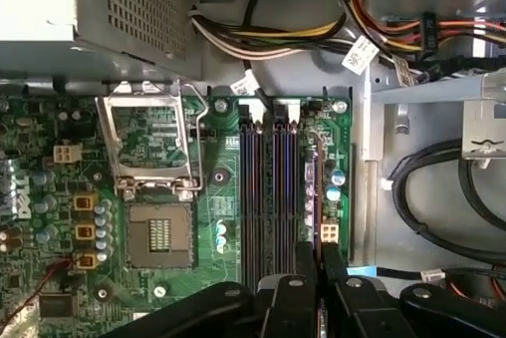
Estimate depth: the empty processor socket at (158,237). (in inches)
The empty processor socket at (158,237) sits about 9.6 inches away.
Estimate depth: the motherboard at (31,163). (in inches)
The motherboard at (31,163) sits about 9.3 inches away.
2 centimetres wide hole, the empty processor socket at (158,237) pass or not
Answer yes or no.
No.
